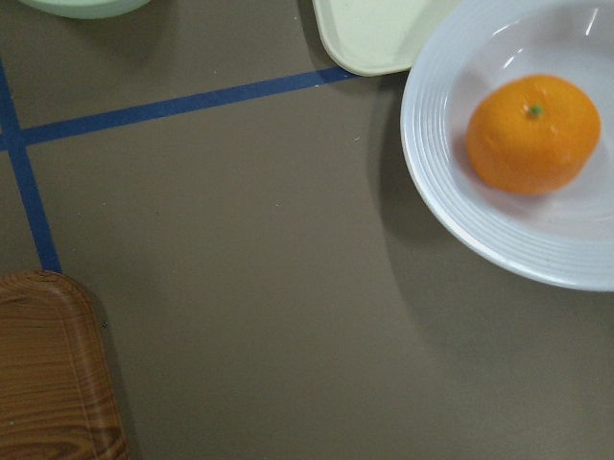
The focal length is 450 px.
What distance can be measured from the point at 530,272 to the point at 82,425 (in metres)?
0.293

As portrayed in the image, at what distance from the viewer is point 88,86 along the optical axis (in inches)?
10.88

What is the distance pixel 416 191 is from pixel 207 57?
170 mm

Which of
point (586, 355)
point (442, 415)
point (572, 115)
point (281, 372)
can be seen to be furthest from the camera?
point (586, 355)

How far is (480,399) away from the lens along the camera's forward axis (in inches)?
13.03

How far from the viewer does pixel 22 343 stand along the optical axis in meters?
0.254

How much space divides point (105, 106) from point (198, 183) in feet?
0.241

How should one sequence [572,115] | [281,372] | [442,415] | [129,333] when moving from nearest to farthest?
[572,115] < [129,333] < [281,372] < [442,415]

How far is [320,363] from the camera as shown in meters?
0.307

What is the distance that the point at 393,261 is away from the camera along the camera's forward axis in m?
0.318

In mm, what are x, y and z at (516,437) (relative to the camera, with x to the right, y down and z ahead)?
(159, 156, 337)

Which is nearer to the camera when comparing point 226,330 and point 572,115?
point 572,115

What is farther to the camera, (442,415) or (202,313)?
(442,415)

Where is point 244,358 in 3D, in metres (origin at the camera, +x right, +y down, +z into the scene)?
(-0.042, 0.084, 0.295)

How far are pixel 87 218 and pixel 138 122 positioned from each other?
0.068 meters

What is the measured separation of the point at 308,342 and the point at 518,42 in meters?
0.255

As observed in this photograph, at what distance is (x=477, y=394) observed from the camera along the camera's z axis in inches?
13.02

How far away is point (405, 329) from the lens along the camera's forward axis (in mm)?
320

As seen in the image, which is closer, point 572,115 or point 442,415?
point 572,115

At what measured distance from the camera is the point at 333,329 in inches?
12.15

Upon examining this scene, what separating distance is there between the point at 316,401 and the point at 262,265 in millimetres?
100

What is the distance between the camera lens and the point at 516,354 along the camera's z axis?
13.25 inches

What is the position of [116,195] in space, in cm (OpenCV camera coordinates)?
(-11.9, -2.3, 27.9)
